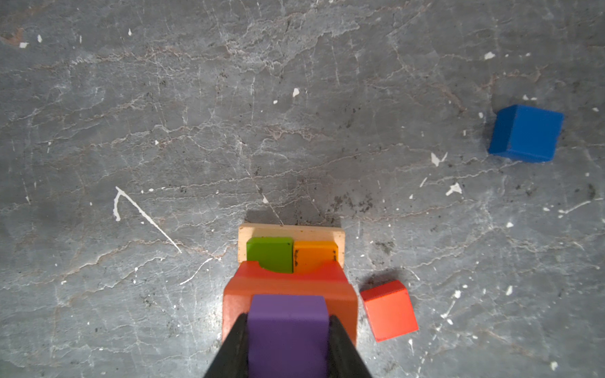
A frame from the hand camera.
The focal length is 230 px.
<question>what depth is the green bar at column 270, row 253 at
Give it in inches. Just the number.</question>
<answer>5.6</answer>
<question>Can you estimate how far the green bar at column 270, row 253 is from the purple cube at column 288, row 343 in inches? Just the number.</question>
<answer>2.5</answer>
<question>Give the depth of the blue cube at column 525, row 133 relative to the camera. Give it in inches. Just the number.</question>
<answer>6.2</answer>
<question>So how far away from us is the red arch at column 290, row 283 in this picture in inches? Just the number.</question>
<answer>4.2</answer>
